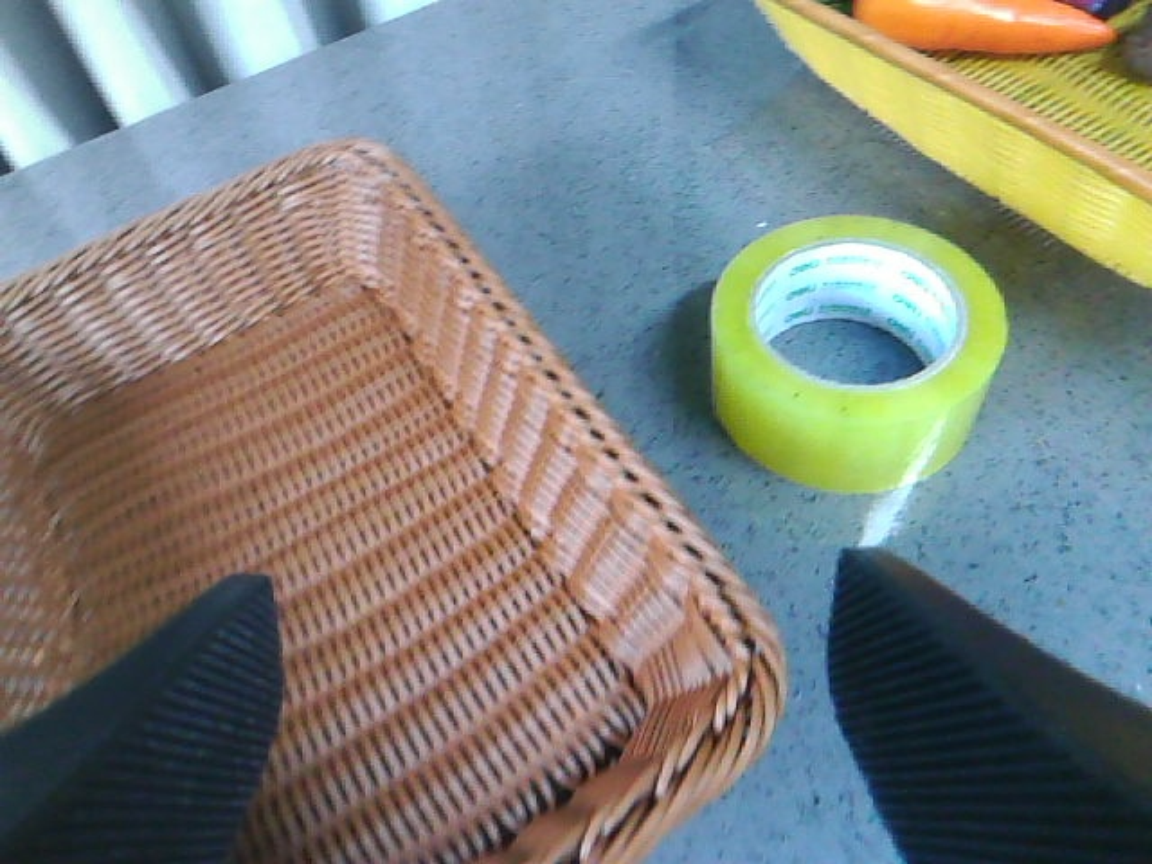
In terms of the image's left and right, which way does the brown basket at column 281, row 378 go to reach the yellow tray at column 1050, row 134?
right
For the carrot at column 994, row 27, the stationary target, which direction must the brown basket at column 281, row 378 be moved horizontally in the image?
right
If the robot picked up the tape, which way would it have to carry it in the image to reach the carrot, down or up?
up
